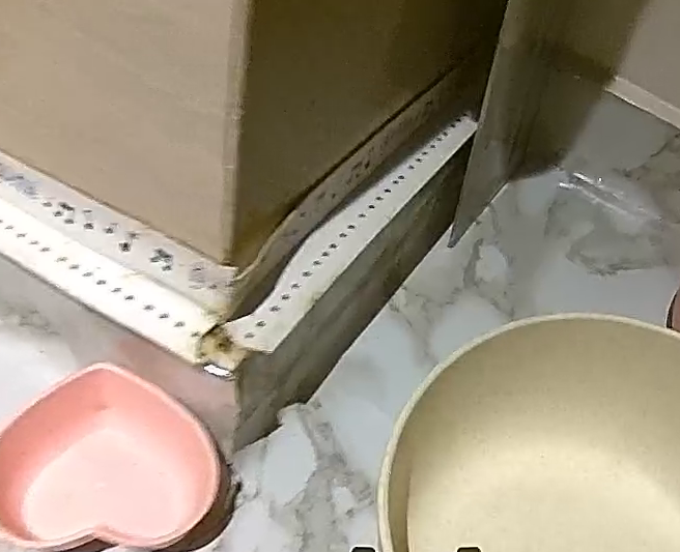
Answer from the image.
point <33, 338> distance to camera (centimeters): 28.0
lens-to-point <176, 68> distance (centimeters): 18.3
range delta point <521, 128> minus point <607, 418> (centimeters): 17.0
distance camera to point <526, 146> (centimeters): 40.1
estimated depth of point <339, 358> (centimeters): 29.8
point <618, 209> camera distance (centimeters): 39.1
